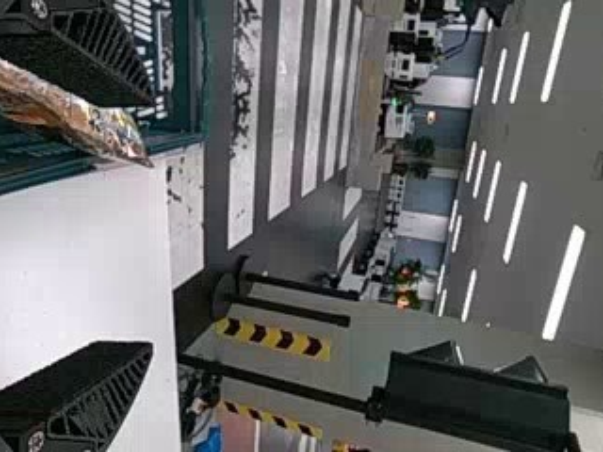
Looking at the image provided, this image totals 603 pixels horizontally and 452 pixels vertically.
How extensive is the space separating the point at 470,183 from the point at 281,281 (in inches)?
400.70

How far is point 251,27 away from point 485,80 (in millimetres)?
11581

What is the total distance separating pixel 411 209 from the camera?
14870 millimetres

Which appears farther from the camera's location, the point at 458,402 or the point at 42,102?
the point at 458,402

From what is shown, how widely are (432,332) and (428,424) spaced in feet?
4.432

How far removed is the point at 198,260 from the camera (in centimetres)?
242.9

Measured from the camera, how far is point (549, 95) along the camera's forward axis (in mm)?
5458

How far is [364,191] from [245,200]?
6995mm

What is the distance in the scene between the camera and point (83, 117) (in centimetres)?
28.7

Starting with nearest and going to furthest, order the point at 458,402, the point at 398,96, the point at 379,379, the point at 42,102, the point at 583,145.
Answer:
the point at 42,102 < the point at 458,402 < the point at 379,379 < the point at 583,145 < the point at 398,96

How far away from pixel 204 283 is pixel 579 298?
3202 millimetres

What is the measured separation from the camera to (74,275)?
21.33 inches

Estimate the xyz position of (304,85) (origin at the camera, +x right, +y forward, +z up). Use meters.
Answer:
(0.027, 3.744, 1.292)

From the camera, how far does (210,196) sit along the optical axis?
95.88 inches

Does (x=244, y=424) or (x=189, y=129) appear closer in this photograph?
(x=189, y=129)

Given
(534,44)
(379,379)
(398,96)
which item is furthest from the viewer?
(398,96)

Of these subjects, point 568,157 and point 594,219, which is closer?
point 594,219

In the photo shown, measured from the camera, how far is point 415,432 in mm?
2566

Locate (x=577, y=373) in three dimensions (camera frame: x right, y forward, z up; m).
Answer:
(1.732, 2.519, -0.929)

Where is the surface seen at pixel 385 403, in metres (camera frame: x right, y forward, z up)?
(0.358, 1.737, -0.761)

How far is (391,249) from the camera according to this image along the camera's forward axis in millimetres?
12687

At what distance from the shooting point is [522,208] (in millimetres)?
5855

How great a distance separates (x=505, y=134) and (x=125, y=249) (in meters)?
8.519
